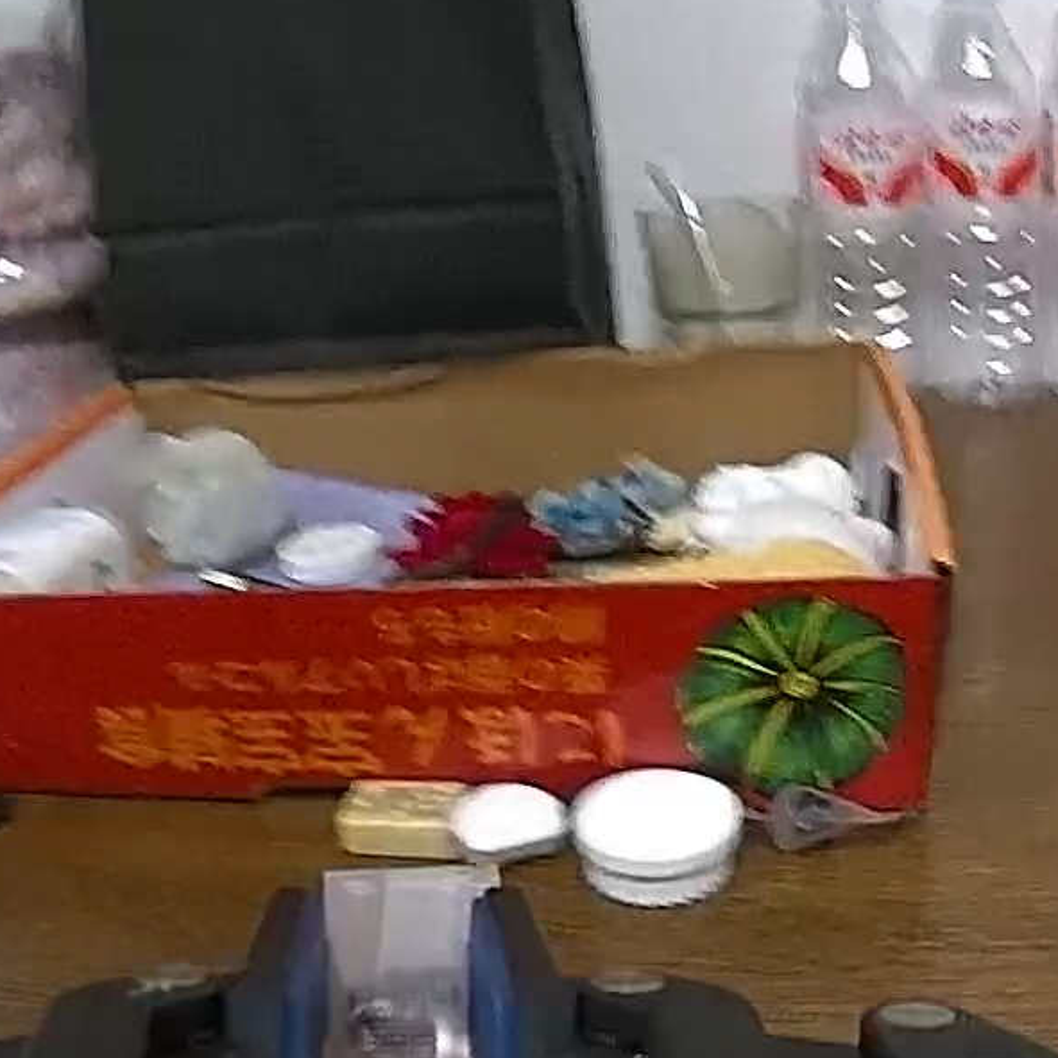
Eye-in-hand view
Does the white lid measure under 0.09m across? yes
camera frame: the location of the white lid at pixel (x=656, y=831) relative to the box at pixel (x=391, y=697), as left/right, up/down, forward/back distances? Round it. right 0.07m, then down 0.03m, then back 0.04m
the move from the yellow block at pixel (x=407, y=813) to the box at pixel (x=391, y=697) in camera left/right, up/down, forward/back? Round it. left 0.00m, then up 0.03m, then forward 0.01m
